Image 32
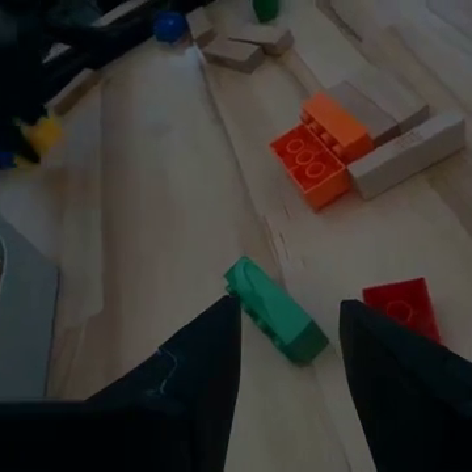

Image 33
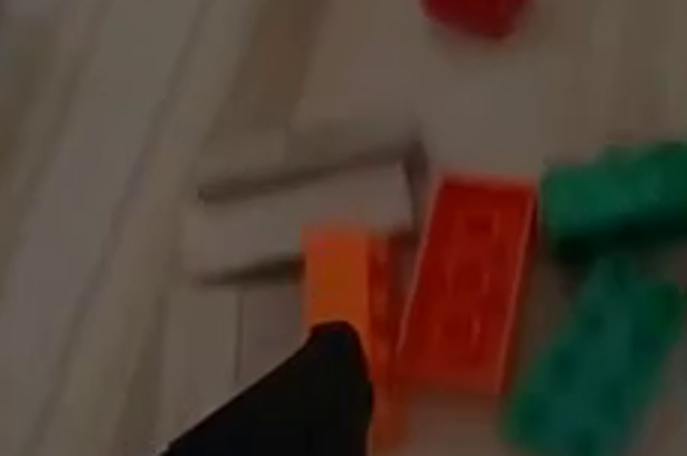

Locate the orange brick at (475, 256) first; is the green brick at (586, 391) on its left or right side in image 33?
right

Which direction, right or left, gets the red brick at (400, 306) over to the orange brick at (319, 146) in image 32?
left

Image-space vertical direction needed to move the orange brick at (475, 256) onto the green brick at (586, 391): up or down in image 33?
down

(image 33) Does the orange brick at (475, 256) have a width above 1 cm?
Yes

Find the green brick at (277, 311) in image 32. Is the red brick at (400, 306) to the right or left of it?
right

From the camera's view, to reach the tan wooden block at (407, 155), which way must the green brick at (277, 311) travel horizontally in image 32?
right

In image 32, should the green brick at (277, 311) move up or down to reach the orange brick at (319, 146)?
up

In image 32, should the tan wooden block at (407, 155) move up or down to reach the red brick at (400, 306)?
down

